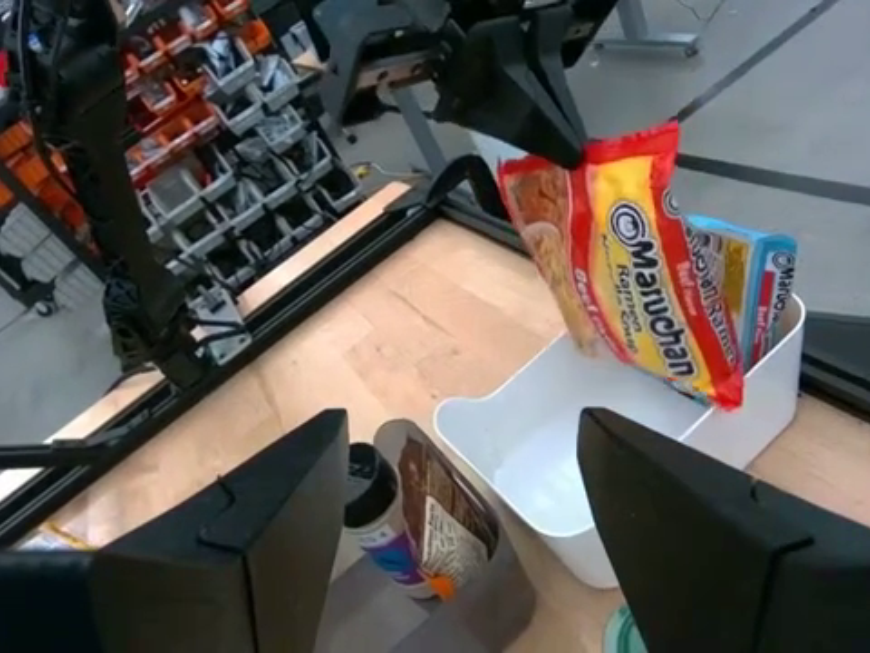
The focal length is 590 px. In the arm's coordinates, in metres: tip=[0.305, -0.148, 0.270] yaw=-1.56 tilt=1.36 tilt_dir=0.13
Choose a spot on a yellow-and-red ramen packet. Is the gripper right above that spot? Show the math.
Yellow-and-red ramen packet: pixel (633, 254)
Where the gripper would land: below the image
Error right in the image: about 0.064 m
Error up in the image: about 0.173 m
Image right, in the arm's axes = (cos(yaw), sin(yaw)) = (cos(-1.56), sin(-1.56)) = (0.011, -1.000)
Image up, in the arm's axes = (-sin(yaw), cos(yaw)) = (1.000, 0.011)
Move = error right * image right + error up * image up = 0.064 * (0.011, -1.000) + 0.173 * (1.000, 0.011) = (0.174, -0.062) m
Target = tip + move = (0.305, -0.148) + (0.174, -0.062) = (0.479, -0.210) m
Distance to move = sqrt(0.174^2 + (-0.062)^2) = 0.185 m
Lined up (within 0.02 m)? 0.185 >= 0.02, so no
